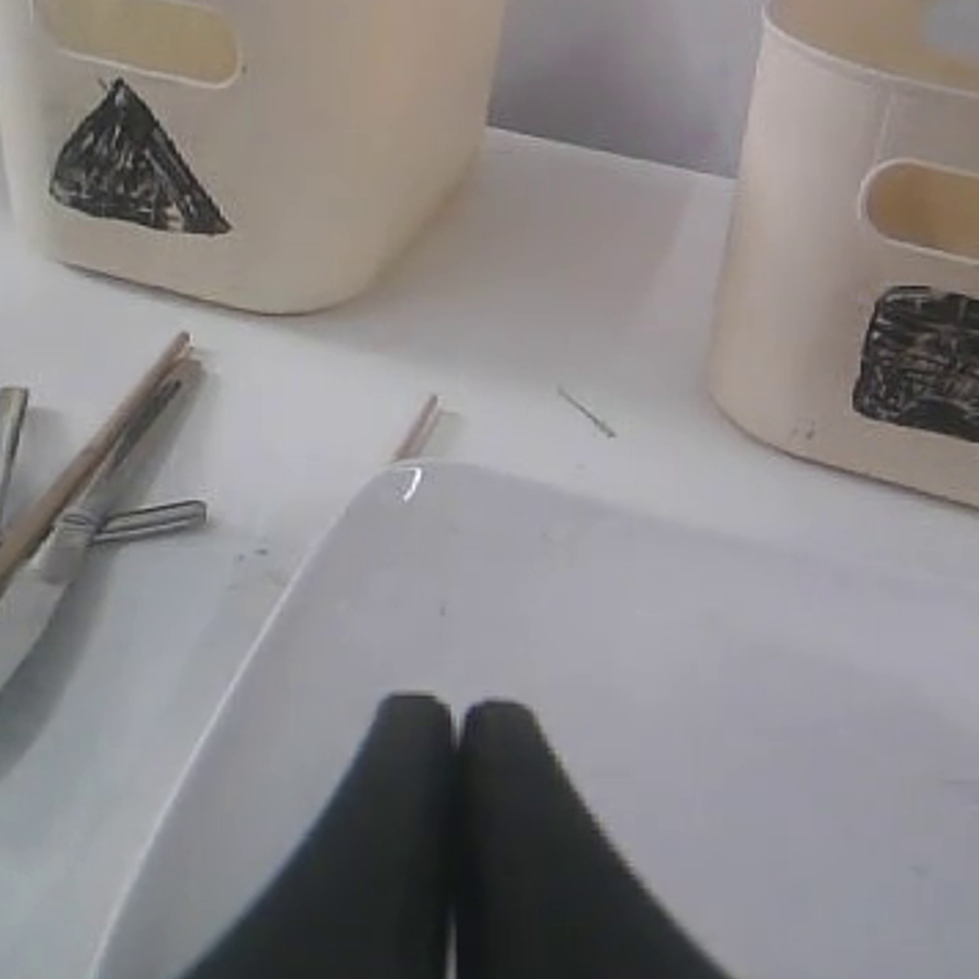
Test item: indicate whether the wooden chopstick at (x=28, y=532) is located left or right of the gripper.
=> Left!
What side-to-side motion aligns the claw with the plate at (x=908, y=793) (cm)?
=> Probably 12.1 centimeters to the right.
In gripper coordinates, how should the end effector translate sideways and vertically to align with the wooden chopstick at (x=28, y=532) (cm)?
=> You'd move 12.2 centimeters to the left and 9.6 centimeters down.
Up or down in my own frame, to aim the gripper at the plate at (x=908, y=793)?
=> In the end effector's frame, the vertical direction toward the plate at (x=908, y=793) is down.
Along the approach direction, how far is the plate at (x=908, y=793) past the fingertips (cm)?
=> Something like 19.9 centimeters.
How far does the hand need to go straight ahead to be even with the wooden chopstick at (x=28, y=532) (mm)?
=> The wooden chopstick at (x=28, y=532): 262 millimeters.
